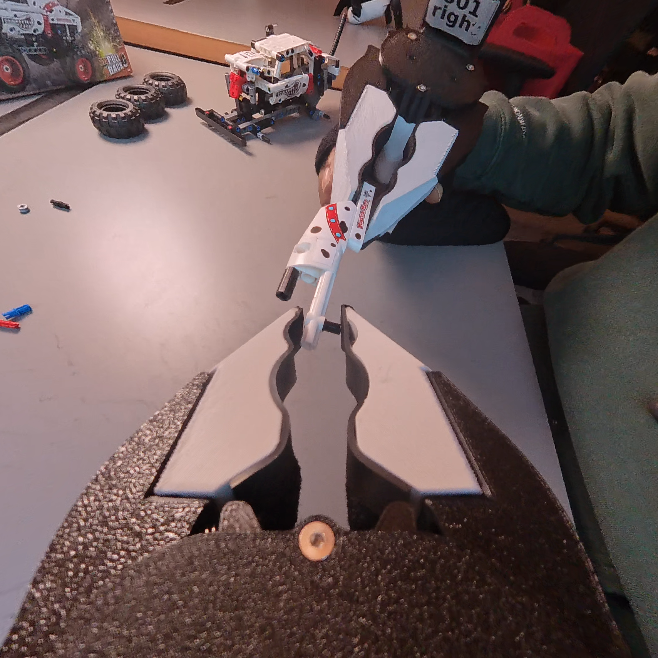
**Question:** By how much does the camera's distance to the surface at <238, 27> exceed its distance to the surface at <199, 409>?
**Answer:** I'd say 53.8 cm.

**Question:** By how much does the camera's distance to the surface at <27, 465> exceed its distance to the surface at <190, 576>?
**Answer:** I'd say 12.0 cm.

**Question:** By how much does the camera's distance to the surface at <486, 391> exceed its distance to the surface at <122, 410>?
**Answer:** I'd say 4.4 cm.

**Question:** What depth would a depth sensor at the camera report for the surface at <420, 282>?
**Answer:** I'd say 30.1 cm.

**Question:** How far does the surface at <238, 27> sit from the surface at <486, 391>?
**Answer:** I'd say 78.1 cm.

